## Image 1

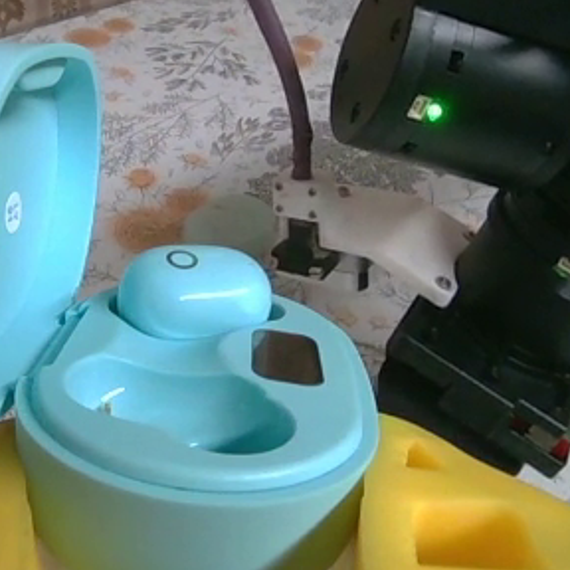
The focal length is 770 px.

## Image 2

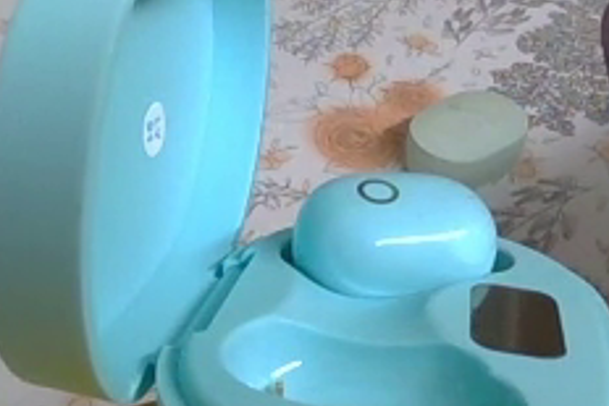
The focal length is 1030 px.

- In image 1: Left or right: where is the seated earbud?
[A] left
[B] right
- [A] left
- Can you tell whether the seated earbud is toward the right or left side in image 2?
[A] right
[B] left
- [A] right
